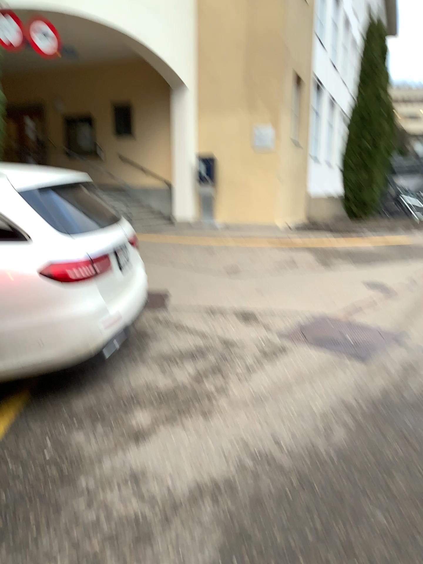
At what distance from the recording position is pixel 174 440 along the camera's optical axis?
8.23 ft

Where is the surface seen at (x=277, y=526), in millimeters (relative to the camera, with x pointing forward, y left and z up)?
(1928, -276, -1033)

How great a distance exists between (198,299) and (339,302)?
1.42 metres

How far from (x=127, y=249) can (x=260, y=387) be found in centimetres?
137

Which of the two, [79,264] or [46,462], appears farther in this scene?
[79,264]

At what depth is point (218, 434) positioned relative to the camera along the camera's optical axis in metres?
2.58

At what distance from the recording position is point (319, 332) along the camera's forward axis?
4.03m

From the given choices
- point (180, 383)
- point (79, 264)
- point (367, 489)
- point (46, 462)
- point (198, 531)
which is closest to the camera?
point (198, 531)

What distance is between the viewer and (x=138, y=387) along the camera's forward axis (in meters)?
3.09

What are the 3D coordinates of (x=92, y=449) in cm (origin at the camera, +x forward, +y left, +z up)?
(244, 62, -90)

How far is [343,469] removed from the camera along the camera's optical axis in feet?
7.44

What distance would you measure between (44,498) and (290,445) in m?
1.23

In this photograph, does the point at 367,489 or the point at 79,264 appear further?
the point at 79,264

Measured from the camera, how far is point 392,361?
3.63 metres

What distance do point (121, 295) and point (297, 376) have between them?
4.50 feet

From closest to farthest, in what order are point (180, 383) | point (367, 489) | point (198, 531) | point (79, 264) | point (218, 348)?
point (198, 531)
point (367, 489)
point (79, 264)
point (180, 383)
point (218, 348)

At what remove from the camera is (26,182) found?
2.73 meters

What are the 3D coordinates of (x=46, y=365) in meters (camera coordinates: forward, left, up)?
(2.62, 0.92, -0.50)

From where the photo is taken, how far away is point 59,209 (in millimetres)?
2730

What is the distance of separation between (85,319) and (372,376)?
205 cm

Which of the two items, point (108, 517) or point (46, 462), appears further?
point (46, 462)

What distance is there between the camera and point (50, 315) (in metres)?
2.57

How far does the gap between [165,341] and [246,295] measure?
135 cm
